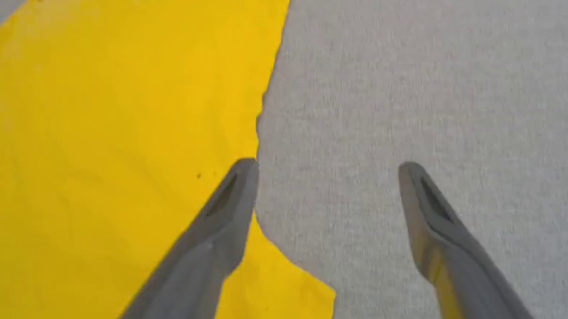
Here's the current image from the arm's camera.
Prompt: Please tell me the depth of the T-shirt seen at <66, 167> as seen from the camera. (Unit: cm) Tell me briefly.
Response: Looking through the camera, the T-shirt seen at <66, 167> is about 28.6cm away.

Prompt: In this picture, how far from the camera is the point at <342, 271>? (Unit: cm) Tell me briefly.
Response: In this image, the depth of the point at <342, 271> is roughly 20.5cm.

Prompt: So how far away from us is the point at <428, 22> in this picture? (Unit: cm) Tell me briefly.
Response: Looking through the camera, the point at <428, 22> is about 29.3cm away.

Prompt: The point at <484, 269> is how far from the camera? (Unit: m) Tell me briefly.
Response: The distance between the lens and the point at <484, 269> is 0.069m.

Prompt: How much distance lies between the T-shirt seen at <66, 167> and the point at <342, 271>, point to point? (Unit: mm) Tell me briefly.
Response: The T-shirt seen at <66, 167> and the point at <342, 271> sit about 221mm from each other.

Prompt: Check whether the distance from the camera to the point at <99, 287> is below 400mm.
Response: Yes

